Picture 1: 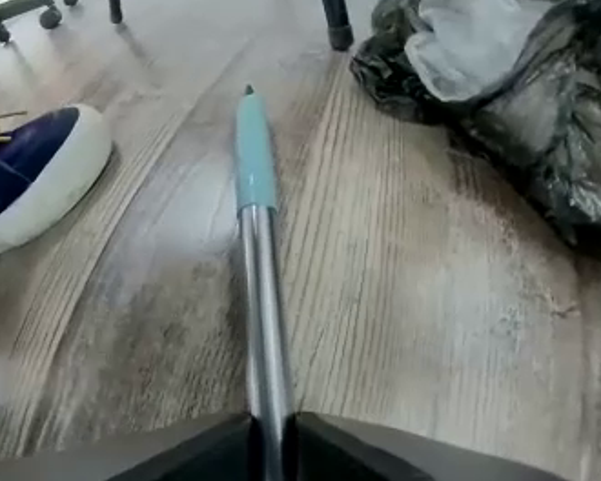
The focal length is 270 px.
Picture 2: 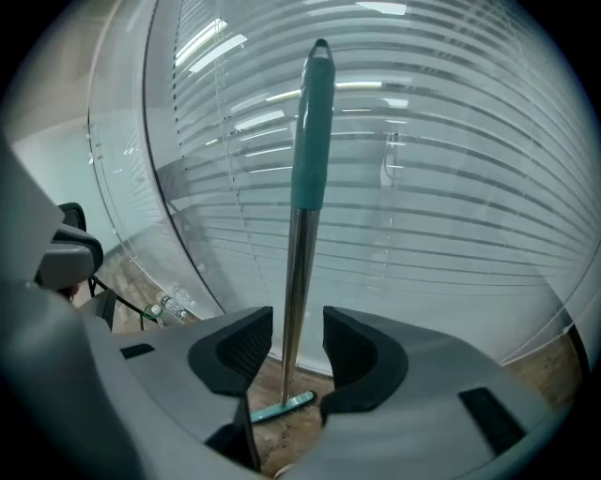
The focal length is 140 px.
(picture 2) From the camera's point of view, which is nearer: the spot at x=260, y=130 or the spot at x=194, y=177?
spot at x=260, y=130

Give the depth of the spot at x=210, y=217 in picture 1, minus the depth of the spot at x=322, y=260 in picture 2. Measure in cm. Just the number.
-3.9

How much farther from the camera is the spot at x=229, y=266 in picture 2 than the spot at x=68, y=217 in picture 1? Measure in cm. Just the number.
13.1

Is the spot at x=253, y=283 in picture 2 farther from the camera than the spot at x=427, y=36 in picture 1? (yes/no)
Yes.

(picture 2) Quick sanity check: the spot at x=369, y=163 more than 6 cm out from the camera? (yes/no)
Yes.

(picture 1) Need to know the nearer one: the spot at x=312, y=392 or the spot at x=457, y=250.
spot at x=312, y=392

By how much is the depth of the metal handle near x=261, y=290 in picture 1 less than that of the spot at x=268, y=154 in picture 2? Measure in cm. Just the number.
3.3

